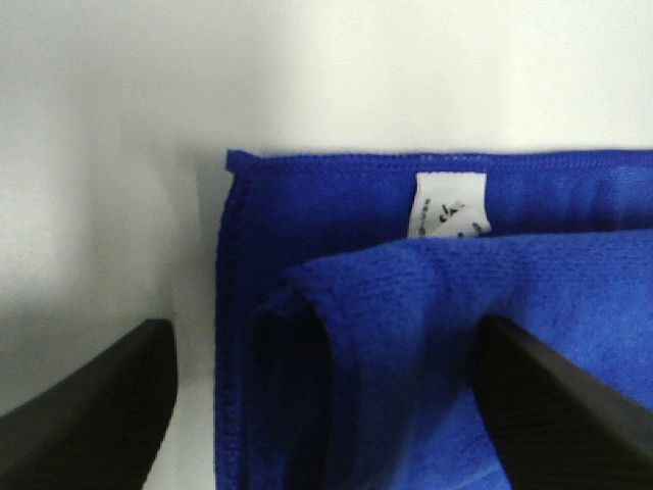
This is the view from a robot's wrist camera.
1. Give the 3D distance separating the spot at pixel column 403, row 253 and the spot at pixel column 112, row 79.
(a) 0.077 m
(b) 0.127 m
a
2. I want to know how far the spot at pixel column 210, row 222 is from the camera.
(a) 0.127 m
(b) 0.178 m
a
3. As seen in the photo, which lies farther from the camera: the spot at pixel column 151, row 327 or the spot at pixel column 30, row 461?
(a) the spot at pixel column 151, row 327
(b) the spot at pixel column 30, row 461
a
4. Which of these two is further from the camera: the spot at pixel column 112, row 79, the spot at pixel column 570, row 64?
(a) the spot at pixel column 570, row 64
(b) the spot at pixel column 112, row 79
a
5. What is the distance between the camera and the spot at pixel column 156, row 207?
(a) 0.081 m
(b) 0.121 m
b
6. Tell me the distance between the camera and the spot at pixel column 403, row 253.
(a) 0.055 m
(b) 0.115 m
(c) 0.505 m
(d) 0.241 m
b
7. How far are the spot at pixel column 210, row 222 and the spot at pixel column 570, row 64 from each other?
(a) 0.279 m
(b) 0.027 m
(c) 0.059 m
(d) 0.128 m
d
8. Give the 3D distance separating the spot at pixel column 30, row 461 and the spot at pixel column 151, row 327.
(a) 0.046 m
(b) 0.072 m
a
